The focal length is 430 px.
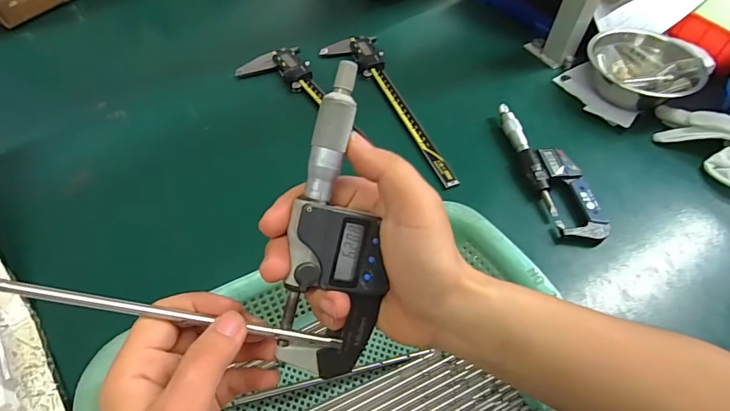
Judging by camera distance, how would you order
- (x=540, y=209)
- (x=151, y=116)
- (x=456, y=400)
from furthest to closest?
(x=151, y=116) > (x=540, y=209) > (x=456, y=400)

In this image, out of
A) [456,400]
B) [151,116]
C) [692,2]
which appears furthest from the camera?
[692,2]

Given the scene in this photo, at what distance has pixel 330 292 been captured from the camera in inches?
8.24

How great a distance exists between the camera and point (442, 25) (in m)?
0.64

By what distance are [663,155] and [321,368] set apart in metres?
0.47

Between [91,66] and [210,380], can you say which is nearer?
[210,380]

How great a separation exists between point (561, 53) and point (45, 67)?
28.33 inches

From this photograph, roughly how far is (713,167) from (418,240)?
1.458 ft

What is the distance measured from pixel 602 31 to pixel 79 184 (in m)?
0.65

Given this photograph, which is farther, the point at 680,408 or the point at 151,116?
the point at 151,116

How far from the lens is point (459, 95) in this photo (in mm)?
571

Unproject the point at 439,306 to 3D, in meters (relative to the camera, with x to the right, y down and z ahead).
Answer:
(0.035, 0.047, 0.197)

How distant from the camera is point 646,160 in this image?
476 millimetres

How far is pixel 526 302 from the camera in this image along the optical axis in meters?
0.21

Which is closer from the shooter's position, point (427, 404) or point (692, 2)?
point (427, 404)

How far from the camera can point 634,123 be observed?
1.655 ft

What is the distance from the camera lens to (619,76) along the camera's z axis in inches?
20.11

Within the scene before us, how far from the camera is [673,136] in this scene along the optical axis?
1.589ft

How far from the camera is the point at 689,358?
21.9cm

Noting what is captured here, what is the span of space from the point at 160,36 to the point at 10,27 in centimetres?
20.3

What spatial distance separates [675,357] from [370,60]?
1.520ft

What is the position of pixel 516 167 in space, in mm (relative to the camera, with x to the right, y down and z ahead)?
(161, -41, 453)

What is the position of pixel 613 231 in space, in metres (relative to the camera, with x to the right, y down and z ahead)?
(0.240, 0.025, 0.411)
